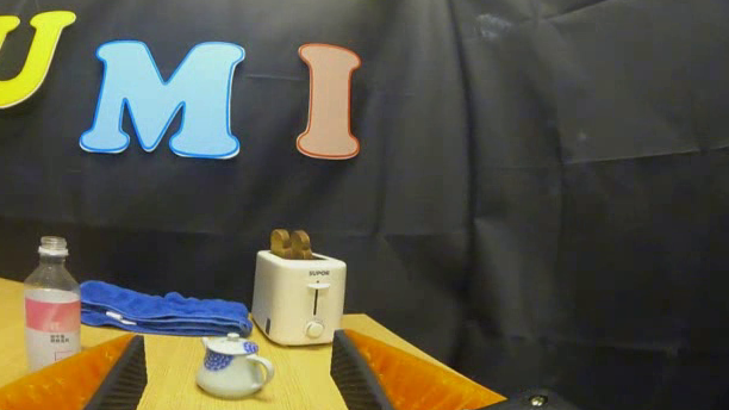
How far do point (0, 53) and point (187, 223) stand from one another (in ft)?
2.23

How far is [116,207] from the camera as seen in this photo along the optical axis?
642 millimetres

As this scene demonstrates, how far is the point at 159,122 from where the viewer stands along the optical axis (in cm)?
67.9

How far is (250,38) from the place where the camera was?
796mm

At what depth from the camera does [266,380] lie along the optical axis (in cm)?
38.3

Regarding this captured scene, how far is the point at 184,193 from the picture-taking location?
70.6 cm

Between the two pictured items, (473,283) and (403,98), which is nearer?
(473,283)

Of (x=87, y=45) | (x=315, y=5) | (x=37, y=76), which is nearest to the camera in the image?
(x=37, y=76)

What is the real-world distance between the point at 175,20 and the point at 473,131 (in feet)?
2.52

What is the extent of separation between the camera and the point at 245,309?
71.4 centimetres

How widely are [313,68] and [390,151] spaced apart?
292 mm

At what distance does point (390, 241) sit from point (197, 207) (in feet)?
1.46

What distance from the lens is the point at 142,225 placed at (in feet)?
2.19

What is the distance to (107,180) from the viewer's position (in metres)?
0.64

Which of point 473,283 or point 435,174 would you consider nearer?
point 473,283

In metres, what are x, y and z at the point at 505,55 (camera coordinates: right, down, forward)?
(0.376, -0.389, 0.832)

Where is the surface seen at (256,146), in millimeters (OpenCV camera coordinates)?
(-227, -143, 778)

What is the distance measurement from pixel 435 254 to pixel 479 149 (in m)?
0.28

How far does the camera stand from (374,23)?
961 mm

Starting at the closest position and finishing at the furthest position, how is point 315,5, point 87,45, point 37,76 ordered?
point 37,76, point 87,45, point 315,5

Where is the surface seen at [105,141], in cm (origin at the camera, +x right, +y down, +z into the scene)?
(-51.7, -14.5, 62.8)

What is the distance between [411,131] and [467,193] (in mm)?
223
